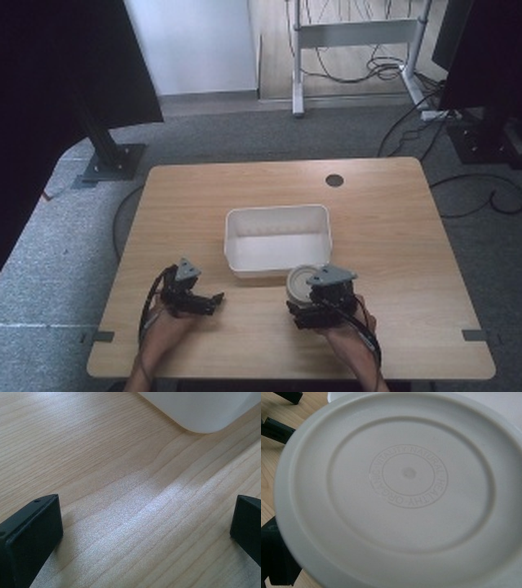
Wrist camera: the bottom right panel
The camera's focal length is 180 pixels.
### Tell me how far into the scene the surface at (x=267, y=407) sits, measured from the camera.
272mm

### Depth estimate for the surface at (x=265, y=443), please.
230mm

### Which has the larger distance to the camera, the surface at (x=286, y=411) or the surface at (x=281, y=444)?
The surface at (x=286, y=411)

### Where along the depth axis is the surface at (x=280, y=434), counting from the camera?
203mm

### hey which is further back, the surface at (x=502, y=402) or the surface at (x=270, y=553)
The surface at (x=502, y=402)

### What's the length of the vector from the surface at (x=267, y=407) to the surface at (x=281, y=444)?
99mm

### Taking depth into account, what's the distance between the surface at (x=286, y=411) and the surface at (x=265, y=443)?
70mm

